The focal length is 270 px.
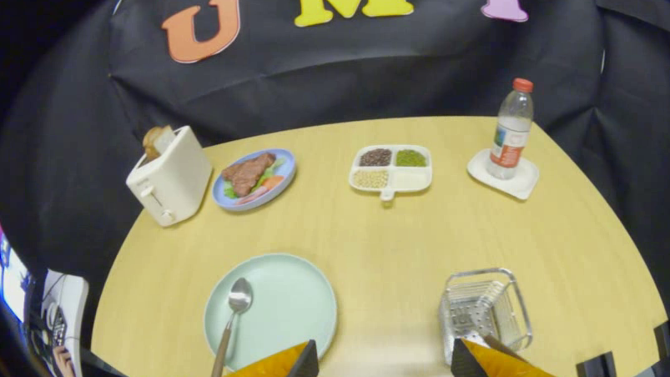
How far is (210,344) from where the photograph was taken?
0.913 ft

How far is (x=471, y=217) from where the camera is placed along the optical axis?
40.4 centimetres

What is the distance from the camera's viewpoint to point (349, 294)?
338 mm

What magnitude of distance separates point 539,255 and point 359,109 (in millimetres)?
739

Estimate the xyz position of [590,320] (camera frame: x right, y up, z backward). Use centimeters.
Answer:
(33.3, -19.1, -18.7)

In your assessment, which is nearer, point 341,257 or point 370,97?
point 341,257

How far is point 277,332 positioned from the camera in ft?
0.99

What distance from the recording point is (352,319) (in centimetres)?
30.5

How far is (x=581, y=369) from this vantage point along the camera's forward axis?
0.441ft

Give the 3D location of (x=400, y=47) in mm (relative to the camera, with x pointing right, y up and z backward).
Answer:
(167, 516, -711)

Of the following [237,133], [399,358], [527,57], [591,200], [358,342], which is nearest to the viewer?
[399,358]

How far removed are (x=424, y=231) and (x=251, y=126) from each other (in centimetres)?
77.2

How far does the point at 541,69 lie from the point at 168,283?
123.3 centimetres

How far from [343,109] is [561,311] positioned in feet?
2.83

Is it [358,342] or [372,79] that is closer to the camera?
[358,342]

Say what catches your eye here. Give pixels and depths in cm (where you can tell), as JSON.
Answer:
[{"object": "table", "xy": [385, 247], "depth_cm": 39.5}, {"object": "white divided dish", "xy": [391, 167], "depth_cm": 53.1}, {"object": "pale green plate", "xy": [288, 300], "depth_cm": 34.2}, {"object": "wire cutlery holder", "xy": [483, 311]}, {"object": "white toaster", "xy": [171, 175], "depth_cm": 47.9}, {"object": "water bottle", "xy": [512, 130]}]

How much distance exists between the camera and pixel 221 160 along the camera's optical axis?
2.488ft

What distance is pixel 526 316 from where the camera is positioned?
170 mm
